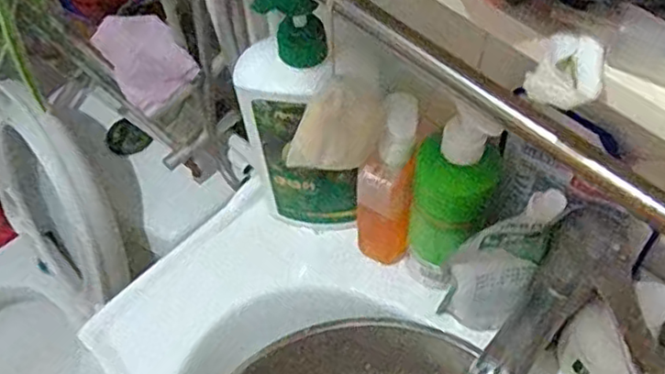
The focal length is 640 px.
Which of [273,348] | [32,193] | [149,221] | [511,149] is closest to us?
[511,149]

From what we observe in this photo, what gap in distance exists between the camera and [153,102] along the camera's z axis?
2.470 ft

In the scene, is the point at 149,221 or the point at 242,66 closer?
the point at 242,66

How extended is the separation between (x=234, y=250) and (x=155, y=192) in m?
0.315

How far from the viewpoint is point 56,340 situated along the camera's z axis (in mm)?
1244

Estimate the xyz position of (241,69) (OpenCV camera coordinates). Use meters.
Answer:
(-0.069, -0.090, 0.493)

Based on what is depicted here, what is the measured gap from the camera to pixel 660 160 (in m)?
0.415

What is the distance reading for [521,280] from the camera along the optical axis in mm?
507

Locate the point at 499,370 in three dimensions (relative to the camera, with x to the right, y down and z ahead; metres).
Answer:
(0.116, 0.128, 0.435)

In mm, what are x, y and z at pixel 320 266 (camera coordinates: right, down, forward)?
(-11, 78, 632)

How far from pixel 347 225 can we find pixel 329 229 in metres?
0.018

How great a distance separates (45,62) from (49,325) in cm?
48.2

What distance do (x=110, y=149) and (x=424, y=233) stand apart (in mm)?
596

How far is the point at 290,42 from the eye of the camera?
18.09 inches

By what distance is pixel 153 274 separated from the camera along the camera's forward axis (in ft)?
2.020

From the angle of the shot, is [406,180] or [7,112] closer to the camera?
[406,180]

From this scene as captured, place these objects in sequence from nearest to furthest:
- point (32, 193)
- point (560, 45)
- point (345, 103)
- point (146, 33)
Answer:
point (560, 45), point (345, 103), point (146, 33), point (32, 193)

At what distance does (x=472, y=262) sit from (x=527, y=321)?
62mm

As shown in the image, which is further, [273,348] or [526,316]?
[273,348]

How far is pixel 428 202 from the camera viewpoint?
49.2cm

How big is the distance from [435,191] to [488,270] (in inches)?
3.06

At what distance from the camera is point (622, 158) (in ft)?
1.392

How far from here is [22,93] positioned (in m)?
0.869
